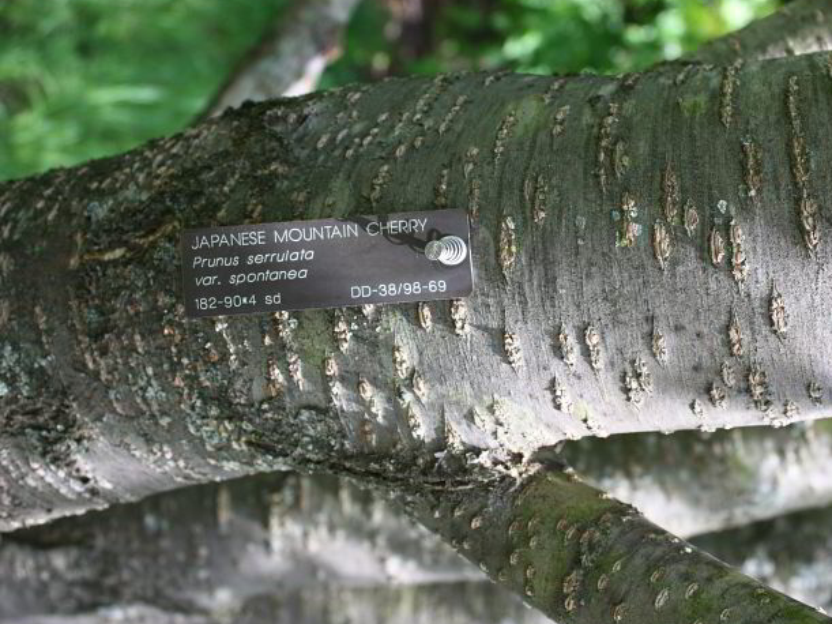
In the real world, the longest dimension of the metal identification tag at 326,262 is about 8.8 centimeters.
The photo places the metal identification tag at 326,262 at a depth of 44.1 centimeters.
